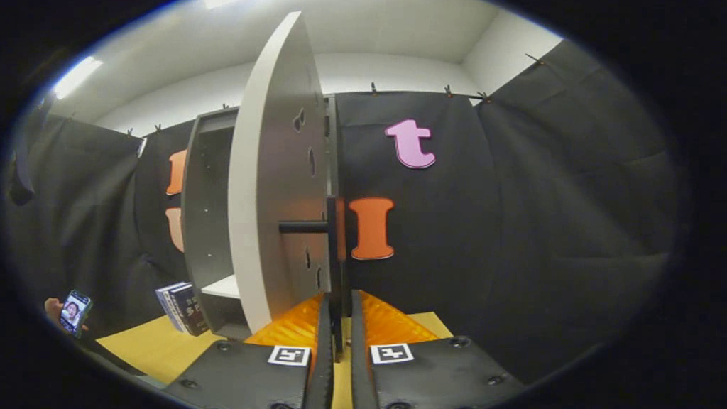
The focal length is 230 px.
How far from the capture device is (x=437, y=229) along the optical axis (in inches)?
37.98

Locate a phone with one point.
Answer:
(74, 309)

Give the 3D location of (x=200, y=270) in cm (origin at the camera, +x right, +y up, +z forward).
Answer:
(-44.4, -20.4, 50.1)

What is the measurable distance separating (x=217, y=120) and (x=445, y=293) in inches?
46.01

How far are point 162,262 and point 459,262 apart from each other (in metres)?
1.573

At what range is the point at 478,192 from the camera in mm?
980

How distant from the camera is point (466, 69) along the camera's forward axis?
1.776 metres

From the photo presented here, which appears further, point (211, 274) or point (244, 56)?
point (244, 56)

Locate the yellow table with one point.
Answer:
(150, 348)

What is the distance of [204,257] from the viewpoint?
53.4 centimetres

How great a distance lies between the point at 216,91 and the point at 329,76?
1.005 meters

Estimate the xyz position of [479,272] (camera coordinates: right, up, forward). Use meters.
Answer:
(0.540, -0.345, 0.932)

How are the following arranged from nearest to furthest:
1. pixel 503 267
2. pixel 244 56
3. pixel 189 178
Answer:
pixel 189 178, pixel 503 267, pixel 244 56

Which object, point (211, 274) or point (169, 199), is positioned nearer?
point (211, 274)

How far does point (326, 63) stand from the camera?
1.651 m

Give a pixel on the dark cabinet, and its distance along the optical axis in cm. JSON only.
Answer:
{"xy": [204, 184], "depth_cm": 57.0}

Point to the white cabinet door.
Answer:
[278,184]

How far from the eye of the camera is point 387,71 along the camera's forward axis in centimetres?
169.8

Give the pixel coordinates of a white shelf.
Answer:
(221,285)

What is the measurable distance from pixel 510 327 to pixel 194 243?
1386 mm

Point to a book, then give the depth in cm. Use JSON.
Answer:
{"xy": [182, 307], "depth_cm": 56.1}

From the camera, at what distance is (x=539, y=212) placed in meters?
0.787

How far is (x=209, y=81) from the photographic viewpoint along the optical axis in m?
1.518
